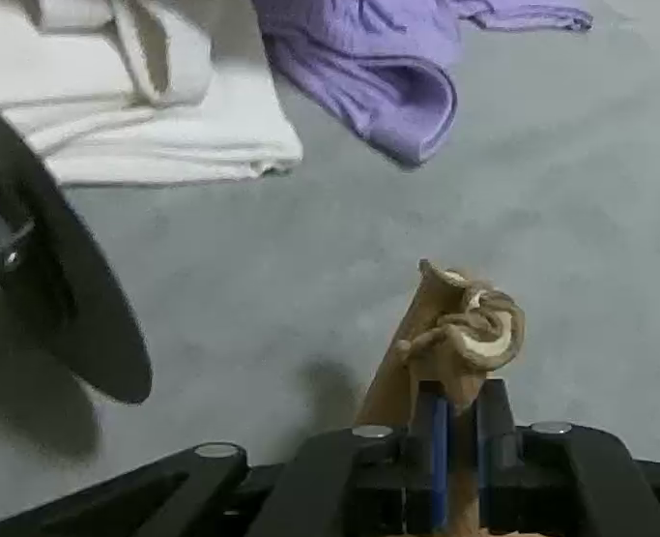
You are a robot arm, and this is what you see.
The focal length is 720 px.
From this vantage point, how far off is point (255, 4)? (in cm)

Roughly 29.4 centimeters from the viewpoint.

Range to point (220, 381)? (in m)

Approximately 0.204 meters.

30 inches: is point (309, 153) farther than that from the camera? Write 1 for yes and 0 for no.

0

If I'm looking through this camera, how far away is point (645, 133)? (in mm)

415 millimeters, roughly.

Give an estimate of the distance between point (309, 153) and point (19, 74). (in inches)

~4.5 inches

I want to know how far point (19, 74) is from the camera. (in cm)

Around 20.5 centimeters.

